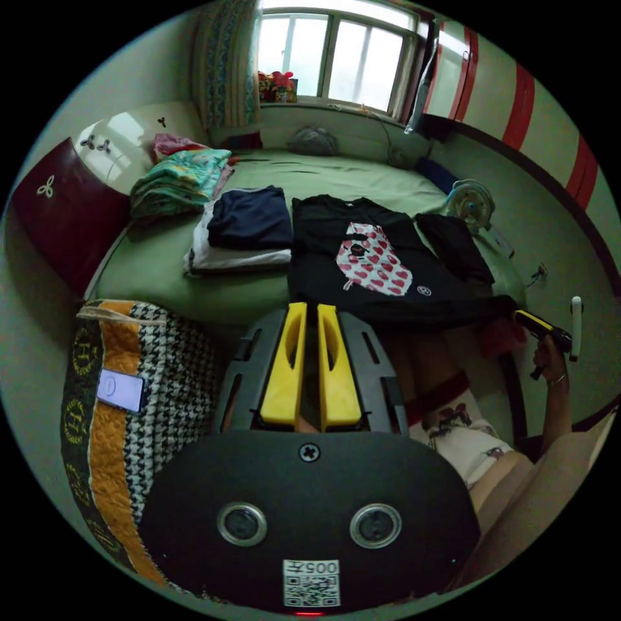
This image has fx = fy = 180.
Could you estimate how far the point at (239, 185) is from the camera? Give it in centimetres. ~71.2 centimetres
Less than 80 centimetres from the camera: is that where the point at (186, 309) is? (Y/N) Y
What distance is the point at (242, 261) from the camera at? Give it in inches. ~16.5 inches
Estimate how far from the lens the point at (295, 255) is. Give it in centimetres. ~47.1 centimetres
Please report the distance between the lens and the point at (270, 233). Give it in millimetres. ~456 millimetres
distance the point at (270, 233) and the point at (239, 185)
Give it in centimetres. ~53.9 centimetres
